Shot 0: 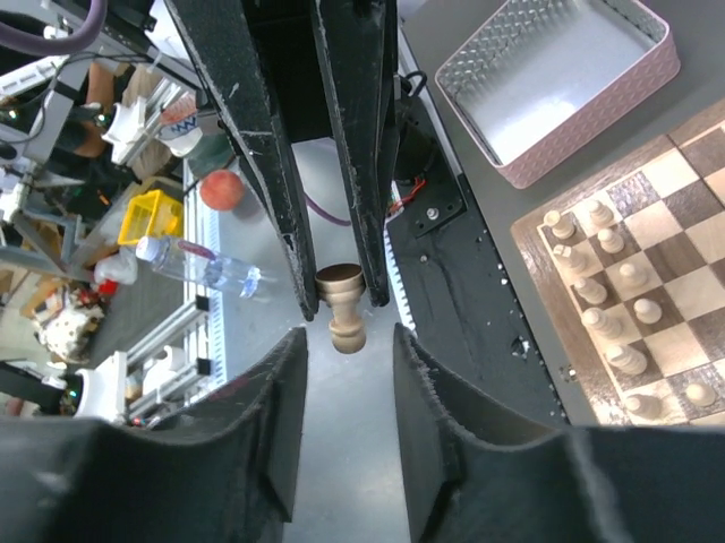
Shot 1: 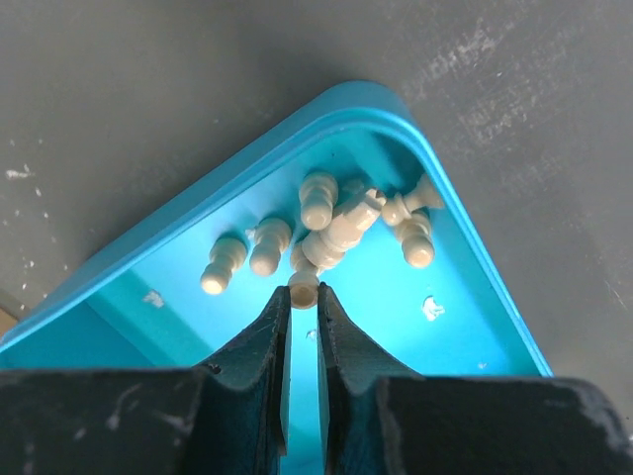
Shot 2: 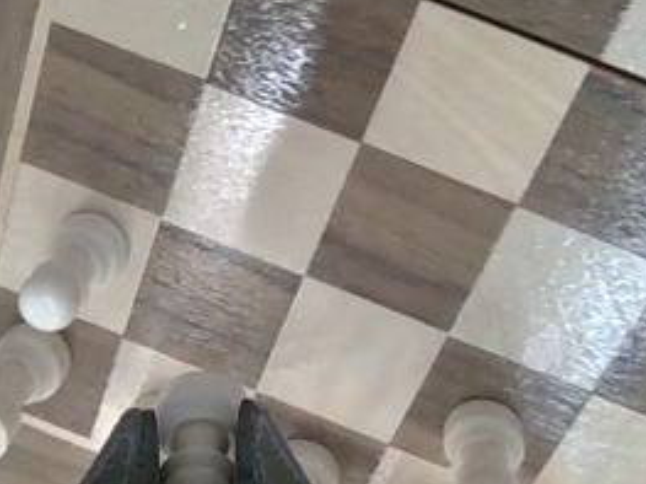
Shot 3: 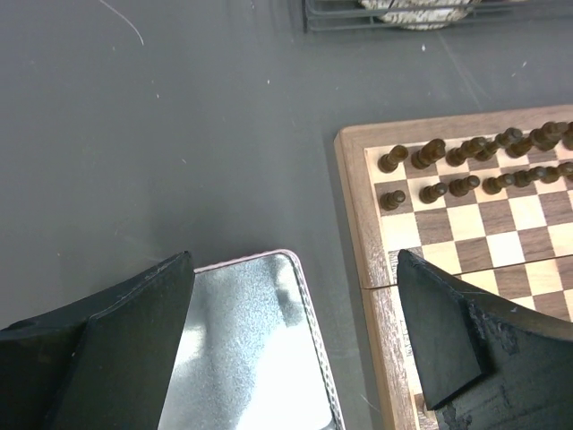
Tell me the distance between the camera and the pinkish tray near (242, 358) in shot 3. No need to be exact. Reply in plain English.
It's 291 mm away.
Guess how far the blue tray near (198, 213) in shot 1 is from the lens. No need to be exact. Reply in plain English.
107 mm or so.
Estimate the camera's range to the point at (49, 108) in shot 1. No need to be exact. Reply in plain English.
Close to 155 mm.
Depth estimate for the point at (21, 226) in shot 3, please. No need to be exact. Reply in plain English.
It's about 293 mm away.
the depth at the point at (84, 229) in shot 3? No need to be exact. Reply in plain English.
It's 298 mm away.
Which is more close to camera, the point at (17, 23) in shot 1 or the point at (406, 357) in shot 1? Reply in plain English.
Pretty sure it's the point at (17, 23) in shot 1.
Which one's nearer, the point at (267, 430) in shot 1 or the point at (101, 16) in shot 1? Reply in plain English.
The point at (267, 430) in shot 1 is nearer the lens.
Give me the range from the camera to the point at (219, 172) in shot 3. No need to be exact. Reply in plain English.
318 mm or so.
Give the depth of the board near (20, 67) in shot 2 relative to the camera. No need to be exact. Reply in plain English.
Roughly 181 mm from the viewpoint.
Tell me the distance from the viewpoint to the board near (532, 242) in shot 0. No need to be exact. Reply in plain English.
Around 405 mm.
